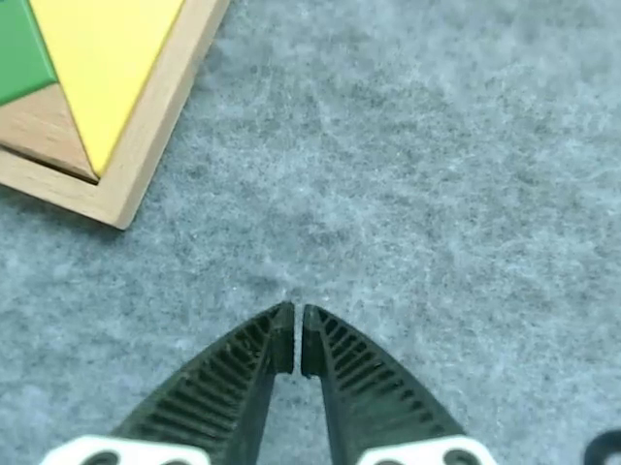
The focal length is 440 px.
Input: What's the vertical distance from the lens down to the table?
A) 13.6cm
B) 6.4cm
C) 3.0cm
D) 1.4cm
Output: A)
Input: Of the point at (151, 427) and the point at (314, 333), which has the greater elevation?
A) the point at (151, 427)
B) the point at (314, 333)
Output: A)
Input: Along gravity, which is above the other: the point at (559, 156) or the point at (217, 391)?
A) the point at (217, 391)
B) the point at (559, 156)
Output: A)
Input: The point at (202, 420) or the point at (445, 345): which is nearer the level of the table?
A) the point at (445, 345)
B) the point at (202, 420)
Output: A)
